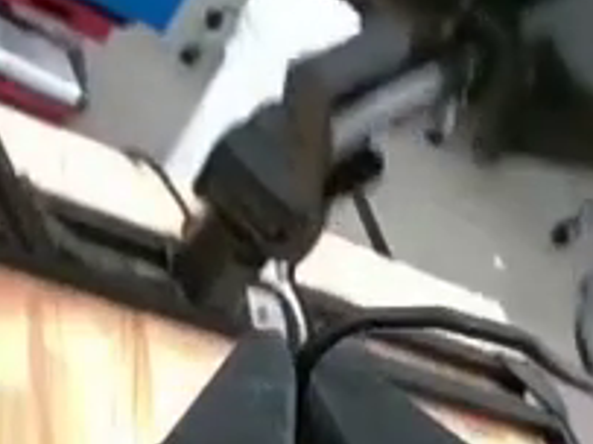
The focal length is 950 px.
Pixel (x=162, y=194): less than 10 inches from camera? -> nope
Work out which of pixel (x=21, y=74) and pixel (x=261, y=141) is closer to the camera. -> Closer: pixel (x=261, y=141)
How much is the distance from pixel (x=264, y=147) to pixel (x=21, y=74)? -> Straight line: 60.2 inches.
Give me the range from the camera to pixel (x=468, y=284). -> That's 115.2 inches.
